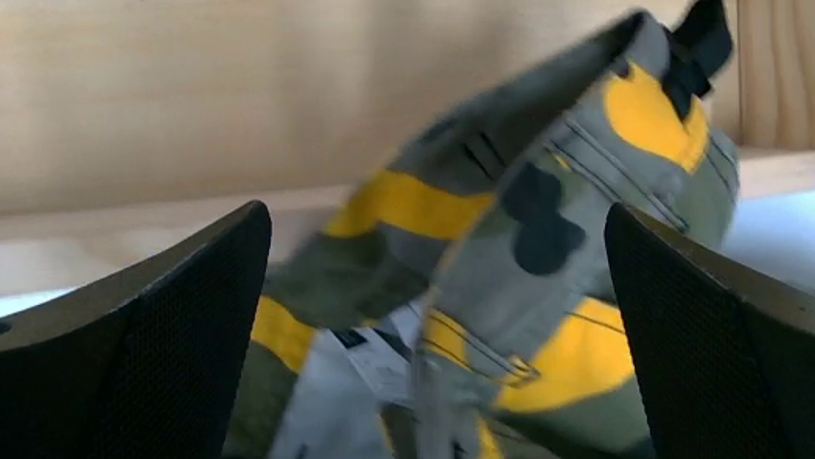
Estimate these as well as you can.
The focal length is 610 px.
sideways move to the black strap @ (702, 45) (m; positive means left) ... -0.077
